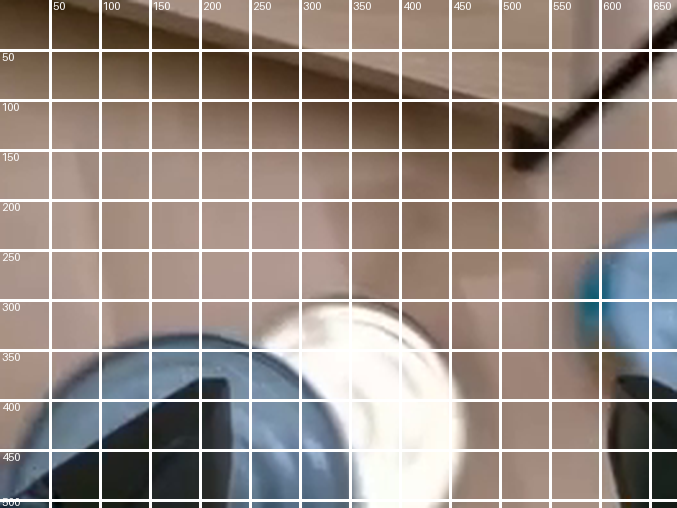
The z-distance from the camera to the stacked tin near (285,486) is 20.7 cm.
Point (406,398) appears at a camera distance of 28.6 cm.
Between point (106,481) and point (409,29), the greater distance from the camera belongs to point (409,29).
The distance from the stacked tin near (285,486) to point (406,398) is 8.7 cm.
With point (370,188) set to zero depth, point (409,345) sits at -6.3 cm.
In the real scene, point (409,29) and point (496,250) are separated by 10.0 cm, point to point.
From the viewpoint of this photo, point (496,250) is 36.1 cm away.
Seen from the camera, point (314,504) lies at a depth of 20.6 cm.
